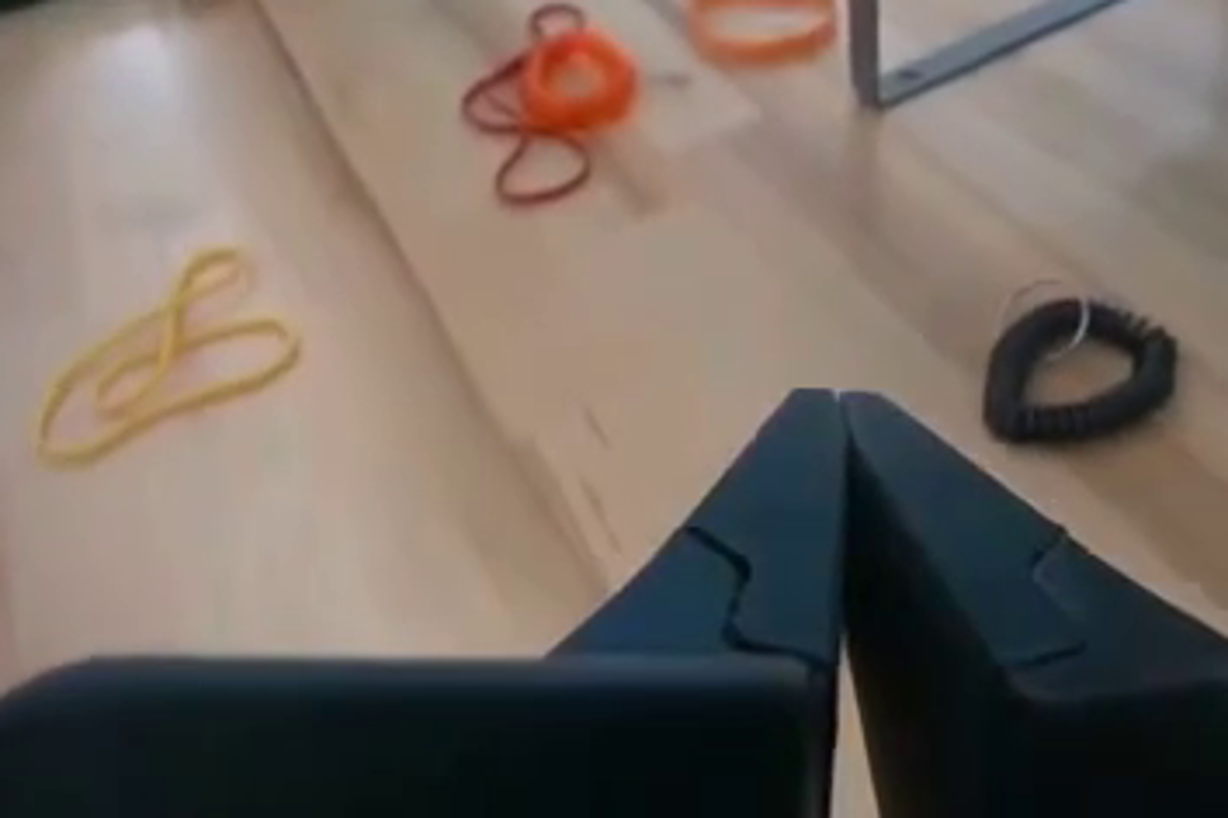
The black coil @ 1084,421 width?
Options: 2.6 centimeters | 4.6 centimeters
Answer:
4.6 centimeters
